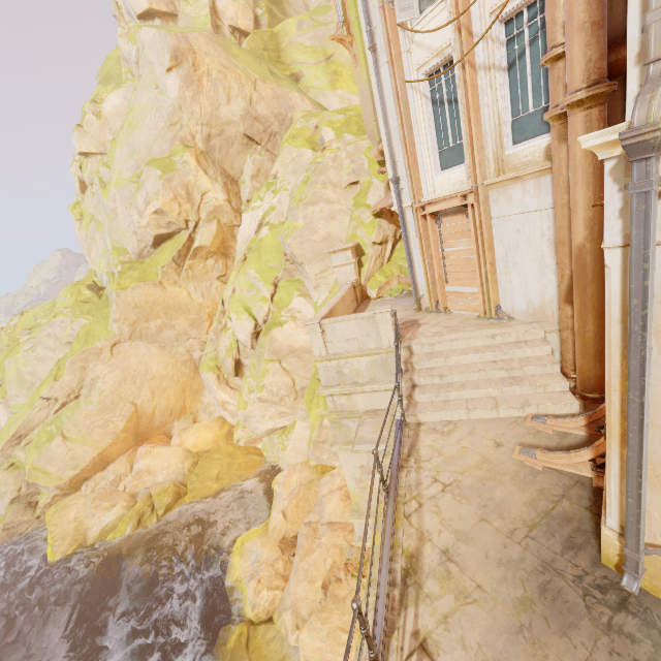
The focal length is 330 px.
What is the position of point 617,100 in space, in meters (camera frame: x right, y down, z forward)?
(4.97, -3.98, 5.73)

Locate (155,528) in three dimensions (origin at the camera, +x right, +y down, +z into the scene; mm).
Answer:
(-9476, 10706, 17891)

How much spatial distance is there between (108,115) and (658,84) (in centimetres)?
3345

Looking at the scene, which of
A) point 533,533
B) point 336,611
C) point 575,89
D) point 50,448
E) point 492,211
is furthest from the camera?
point 50,448

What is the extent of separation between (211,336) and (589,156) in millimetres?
20114

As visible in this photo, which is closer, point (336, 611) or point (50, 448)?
point (336, 611)

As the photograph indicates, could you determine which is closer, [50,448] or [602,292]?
[602,292]

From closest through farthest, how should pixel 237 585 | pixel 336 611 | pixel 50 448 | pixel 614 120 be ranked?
pixel 614 120 < pixel 336 611 < pixel 237 585 < pixel 50 448

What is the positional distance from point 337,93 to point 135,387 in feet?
74.8

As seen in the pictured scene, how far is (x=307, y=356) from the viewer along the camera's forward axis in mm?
17516

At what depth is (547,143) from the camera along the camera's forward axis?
721cm

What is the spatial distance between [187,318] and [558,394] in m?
19.7

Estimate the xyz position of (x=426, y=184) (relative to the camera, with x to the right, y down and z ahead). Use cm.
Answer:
(291, -445, 1007)

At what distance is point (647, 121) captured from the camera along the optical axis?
2.21 m

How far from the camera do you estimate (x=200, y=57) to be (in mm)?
17188

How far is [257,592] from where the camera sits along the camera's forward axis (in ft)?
40.4

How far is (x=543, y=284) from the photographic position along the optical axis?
8086 millimetres

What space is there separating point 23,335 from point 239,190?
18637mm

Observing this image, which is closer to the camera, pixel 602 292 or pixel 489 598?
pixel 489 598

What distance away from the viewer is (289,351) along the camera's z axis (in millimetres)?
17391

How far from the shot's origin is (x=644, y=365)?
2711mm

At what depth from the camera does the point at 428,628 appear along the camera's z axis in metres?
3.81

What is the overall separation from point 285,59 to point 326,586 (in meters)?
29.3
